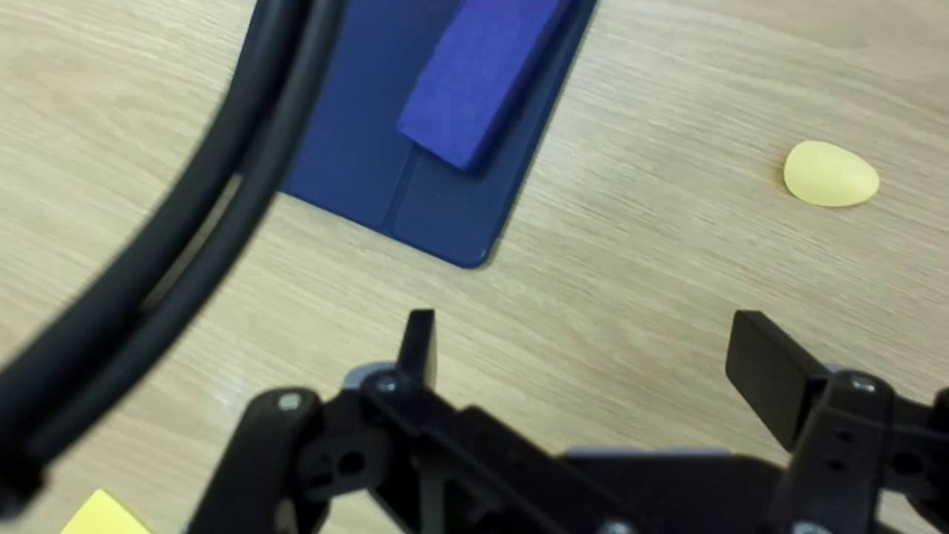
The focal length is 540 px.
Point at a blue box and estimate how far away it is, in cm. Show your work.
Location: (483, 81)
Edge pixels: (437, 41), (519, 87)
Apparent span = √((519 - 437)² + (87 - 41)²) = 94 px
Physical span ≈ 5.0 cm
Depth = focal length · physical span / apparent span = 540 · 5.0 / 94 = 28.7 cm
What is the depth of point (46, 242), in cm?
38.9
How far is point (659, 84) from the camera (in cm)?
32.1
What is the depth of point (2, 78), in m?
0.378
